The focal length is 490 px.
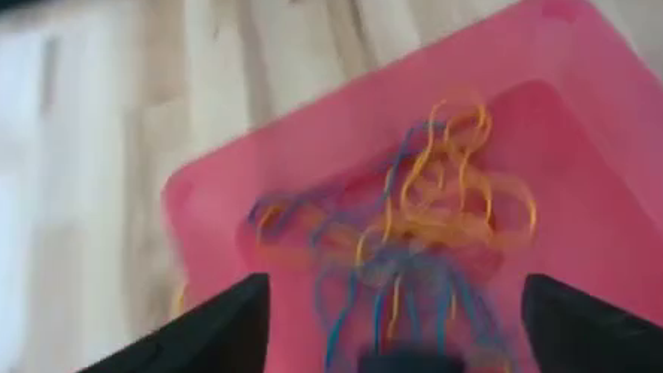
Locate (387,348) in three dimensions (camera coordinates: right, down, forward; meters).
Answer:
(0.032, 0.091, 0.267)

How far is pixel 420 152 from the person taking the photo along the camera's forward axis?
1.015 ft

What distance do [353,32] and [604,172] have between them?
0.659 feet

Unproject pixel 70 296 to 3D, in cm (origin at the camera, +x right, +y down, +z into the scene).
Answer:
(-17.7, 7.5, 33.2)

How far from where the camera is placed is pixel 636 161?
267mm

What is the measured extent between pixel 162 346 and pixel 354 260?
0.743ft

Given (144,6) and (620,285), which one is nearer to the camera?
(620,285)

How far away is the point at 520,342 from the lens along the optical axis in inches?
10.04

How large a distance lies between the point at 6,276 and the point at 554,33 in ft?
1.314

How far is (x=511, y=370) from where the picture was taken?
250 millimetres

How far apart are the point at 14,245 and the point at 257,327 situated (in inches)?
13.53

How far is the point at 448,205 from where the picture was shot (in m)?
0.291

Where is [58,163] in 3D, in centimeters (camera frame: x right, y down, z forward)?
(-20.9, -1.7, 38.1)

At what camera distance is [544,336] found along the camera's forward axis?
93mm

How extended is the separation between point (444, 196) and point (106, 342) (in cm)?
23.5

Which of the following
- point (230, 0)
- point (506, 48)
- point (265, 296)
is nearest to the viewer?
point (265, 296)

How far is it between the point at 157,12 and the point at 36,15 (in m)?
0.125

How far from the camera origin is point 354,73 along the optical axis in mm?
351

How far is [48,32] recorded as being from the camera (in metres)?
0.443

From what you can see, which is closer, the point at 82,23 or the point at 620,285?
the point at 620,285

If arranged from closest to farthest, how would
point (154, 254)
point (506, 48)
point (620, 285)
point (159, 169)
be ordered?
point (620, 285)
point (506, 48)
point (154, 254)
point (159, 169)

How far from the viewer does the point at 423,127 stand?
1.037 ft

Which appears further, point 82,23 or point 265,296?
point 82,23
